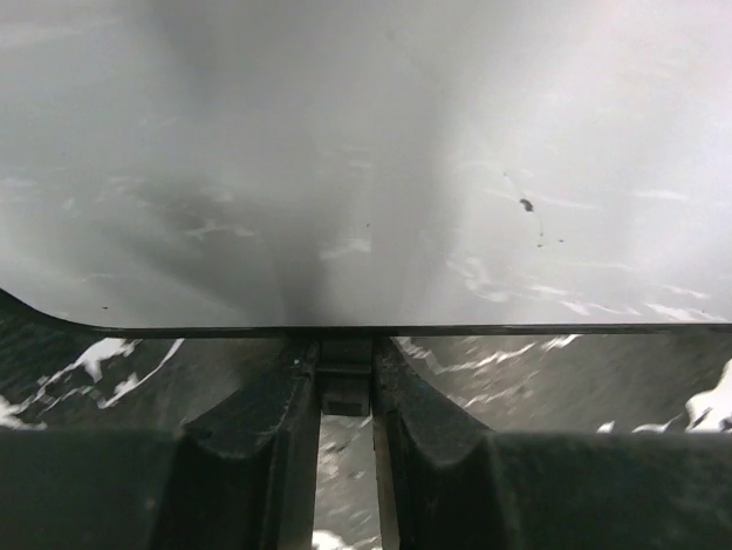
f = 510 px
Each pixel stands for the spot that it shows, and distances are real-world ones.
- Could you work out the distance between point 488,489 and point 233,332? A rough figure will do.
- That's roughly 5 inches.
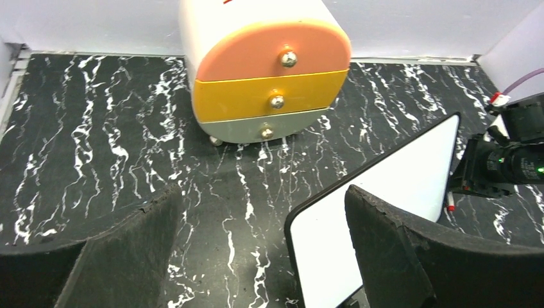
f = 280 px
- Could you work out the distance between point 384,269 and point 168,205? A rough figure will do.
- That's roughly 4 inches.
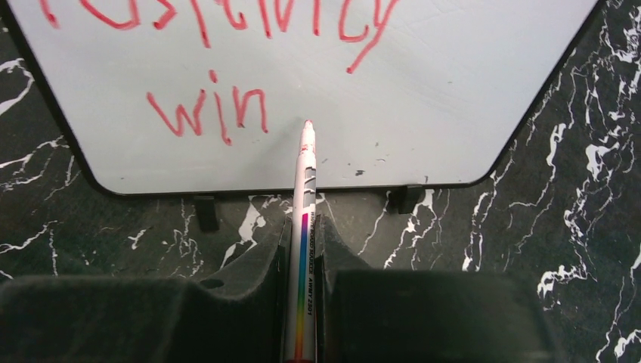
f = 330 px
- Could you work out the distance between point 466,26 and point 5,137? A rough figure will do.
- That's roughly 12 inches.
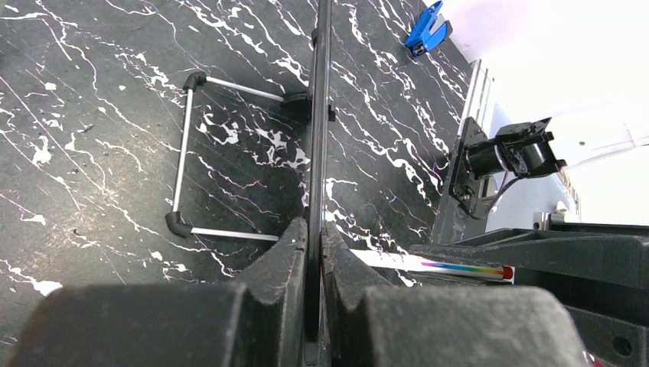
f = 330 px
- Could you work out the distance between point 301,74 and point 451,16? A rough figure will do.
- That's roughly 18 inches.
